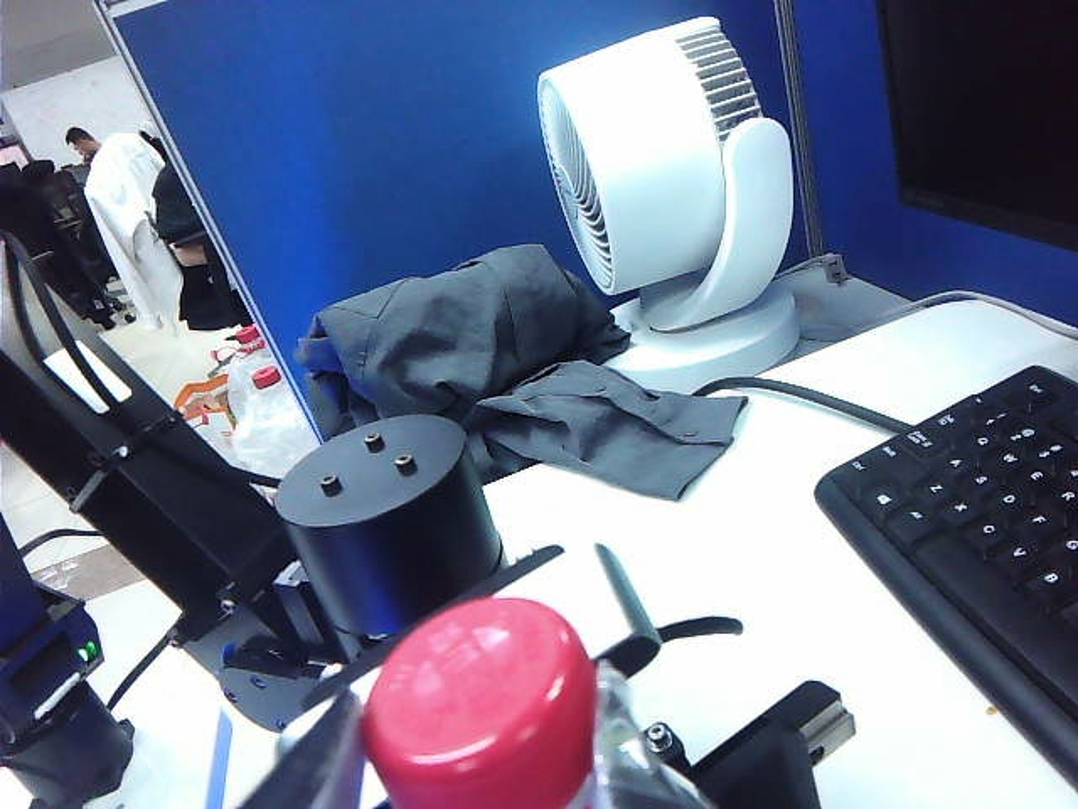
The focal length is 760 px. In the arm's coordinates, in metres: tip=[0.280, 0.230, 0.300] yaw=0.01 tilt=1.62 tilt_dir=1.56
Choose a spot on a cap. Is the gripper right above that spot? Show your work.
Cap: pixel (487, 691)
Spot straight below the gripper: (477, 700)
Gap right in the picture ≈ 0.003 m
Gap up in the picture ≈ -0.001 m
Picture right, in the arm's axes = (cos(yaw), sin(yaw)) = (cos(0.01), sin(0.01)) = (1.000, 0.010)
Picture up, in the arm's axes = (-sin(yaw), cos(yaw)) = (-0.010, 1.000)
Move = gap right × picture right + gap up × picture up = 0.003 × (1.000, 0.010) + (-0.001) × (-0.010, 1.000) = (0.003, -0.001) m
New position = tip + move = (0.280, 0.230) + (0.003, -0.001) = (0.283, 0.229) m
Length of the move = √(0.003² + (-0.001)²) = 0.003 m
Lined up (within 0.02 m)? 0.003 < 0.02, so yes
